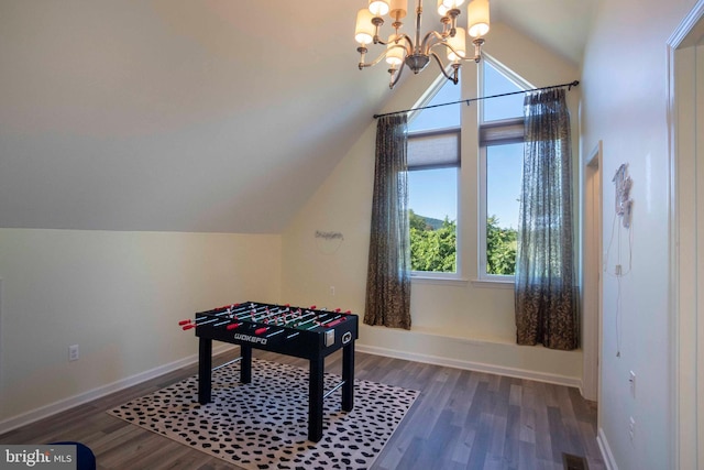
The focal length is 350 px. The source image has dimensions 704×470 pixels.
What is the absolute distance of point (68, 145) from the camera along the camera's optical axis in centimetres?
229

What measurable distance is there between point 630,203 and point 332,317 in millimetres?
2154

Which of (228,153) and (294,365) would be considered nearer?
(228,153)

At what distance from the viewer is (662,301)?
146cm

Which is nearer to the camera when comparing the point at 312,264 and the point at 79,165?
the point at 79,165

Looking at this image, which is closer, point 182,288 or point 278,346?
point 278,346

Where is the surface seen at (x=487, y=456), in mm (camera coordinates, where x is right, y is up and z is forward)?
(896, -1458, 2309)

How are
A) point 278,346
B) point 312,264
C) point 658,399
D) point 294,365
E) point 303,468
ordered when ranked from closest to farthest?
1. point 658,399
2. point 303,468
3. point 278,346
4. point 294,365
5. point 312,264

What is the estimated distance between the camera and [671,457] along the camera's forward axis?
134cm

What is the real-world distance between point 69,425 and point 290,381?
1.71 m

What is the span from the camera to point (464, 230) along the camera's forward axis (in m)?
4.14

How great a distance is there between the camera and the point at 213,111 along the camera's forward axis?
2787 millimetres

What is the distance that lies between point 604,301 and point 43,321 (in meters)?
4.19

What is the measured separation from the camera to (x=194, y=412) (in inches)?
109

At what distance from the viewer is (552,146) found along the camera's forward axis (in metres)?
3.61

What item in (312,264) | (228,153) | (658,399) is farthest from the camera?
(312,264)

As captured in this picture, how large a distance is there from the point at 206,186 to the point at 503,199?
324 cm

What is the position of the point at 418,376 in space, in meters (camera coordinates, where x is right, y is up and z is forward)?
(0.69, -1.48, 3.64)

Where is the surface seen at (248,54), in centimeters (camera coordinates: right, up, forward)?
(-78, 135, 261)

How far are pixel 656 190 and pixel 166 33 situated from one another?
8.98 ft

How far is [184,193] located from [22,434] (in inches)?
83.6

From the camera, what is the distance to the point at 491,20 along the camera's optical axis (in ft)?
13.2

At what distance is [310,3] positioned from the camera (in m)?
2.65
